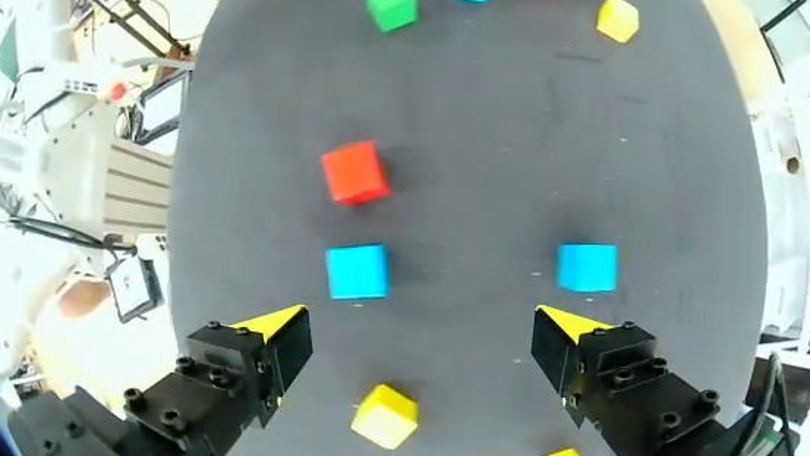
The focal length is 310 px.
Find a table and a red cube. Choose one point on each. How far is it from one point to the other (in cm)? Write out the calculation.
Table: at (467, 110), depth ≈ 21.6 cm
Red cube: at (353, 172), depth ≈ 17.8 cm
Difference in the image plane ≈ 8.6 cm
Depth difference = 21.6 - 17.8 = 3.8 cm
Distance = √(difference in the image plane² + depth difference²) = √(8.6² + 3.8²) = 9.4 cm
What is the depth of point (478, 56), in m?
0.222
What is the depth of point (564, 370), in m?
0.075
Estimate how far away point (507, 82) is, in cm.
21.9
